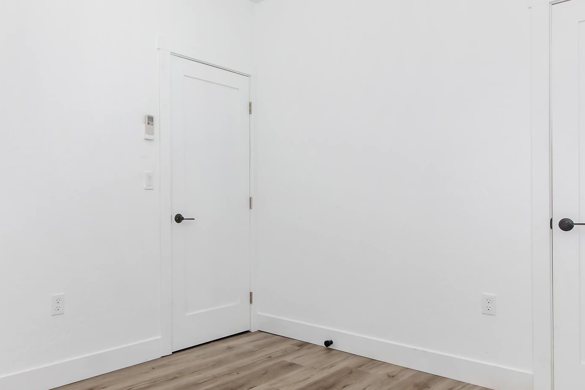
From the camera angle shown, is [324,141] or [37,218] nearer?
[37,218]

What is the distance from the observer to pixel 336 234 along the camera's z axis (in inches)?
139

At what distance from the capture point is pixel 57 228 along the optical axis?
2703mm

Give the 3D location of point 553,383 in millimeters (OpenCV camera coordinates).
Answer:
(1357, 990, 2589)

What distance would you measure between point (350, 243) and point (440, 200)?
72 centimetres

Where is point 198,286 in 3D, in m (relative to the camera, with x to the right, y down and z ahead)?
(-0.71, 0.69, 3.55)

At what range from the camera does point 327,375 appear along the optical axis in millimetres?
2941

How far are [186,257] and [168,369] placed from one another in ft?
2.66

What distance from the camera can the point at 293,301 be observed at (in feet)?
12.4

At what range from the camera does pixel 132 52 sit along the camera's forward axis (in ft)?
10.3

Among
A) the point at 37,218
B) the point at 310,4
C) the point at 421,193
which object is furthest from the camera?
the point at 310,4

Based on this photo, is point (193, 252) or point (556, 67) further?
point (193, 252)

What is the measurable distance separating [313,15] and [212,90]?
94cm

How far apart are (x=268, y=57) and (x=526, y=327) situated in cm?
270

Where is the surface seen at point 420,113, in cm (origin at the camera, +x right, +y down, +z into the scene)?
(79, -51, 314)

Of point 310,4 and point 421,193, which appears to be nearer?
point 421,193

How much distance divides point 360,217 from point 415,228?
418mm

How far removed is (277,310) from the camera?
388cm

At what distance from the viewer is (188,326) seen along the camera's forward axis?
344 cm

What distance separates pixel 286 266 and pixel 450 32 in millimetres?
2003

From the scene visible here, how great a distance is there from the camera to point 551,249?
8.62ft

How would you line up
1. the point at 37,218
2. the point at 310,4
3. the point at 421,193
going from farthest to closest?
the point at 310,4 > the point at 421,193 > the point at 37,218

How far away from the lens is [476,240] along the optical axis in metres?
2.88
